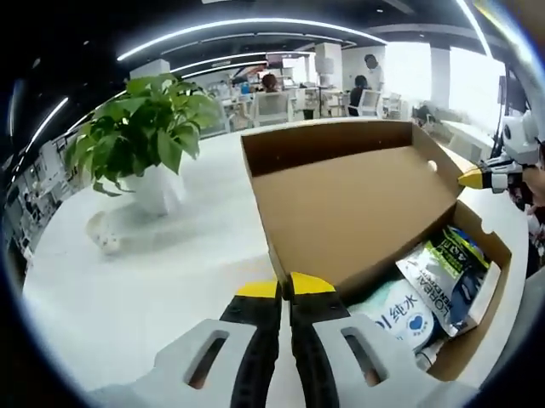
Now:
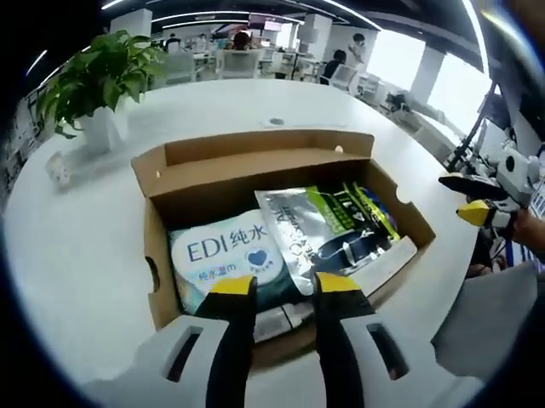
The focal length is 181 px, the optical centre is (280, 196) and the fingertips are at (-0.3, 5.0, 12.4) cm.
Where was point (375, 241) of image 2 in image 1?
[474, 274]
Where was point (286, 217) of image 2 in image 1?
[425, 279]
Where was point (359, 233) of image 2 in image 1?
[465, 271]
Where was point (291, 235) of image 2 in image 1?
[433, 293]
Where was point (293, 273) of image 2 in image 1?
[443, 324]
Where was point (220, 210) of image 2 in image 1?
[365, 288]
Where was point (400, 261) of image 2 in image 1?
[493, 285]
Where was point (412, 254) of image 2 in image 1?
[498, 275]
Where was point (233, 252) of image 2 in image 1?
[397, 325]
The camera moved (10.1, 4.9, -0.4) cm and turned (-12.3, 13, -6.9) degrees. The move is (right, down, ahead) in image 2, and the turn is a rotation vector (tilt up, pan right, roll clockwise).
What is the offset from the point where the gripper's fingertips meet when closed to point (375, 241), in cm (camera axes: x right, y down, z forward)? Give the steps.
In image 1: (474, 274)
Lens distortion: too large to triangulate
Estimated depth ≈ 18.2 cm
Right of the camera ≈ 10.9 cm
Down from the camera ≈ 5.2 cm
Offset = (right, down, depth) - fingertips = (10.9, 5.2, 18.2) - (-0.3, 5.0, 12.4) = (11.2, 0.2, 5.8) cm
Between the fingers? no
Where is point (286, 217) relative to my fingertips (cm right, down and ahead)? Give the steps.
In image 1: (425, 279)
Lens distortion: too large to triangulate
Estimated depth ≈ 17.6 cm
Right of the camera = (x - centre x) × depth / focal length = (286 - 280) × 17.6 / 181 = 0.6 cm
Down from the camera = (y - centre y) × depth / focal length = (217 - 196) × 17.6 / 181 = 2.0 cm
Offset = (right, down, depth) - fingertips = (0.6, 2.0, 17.6) - (-0.3, 5.0, 12.4) = (0.9, -3.0, 5.2) cm
Between the fingers? no
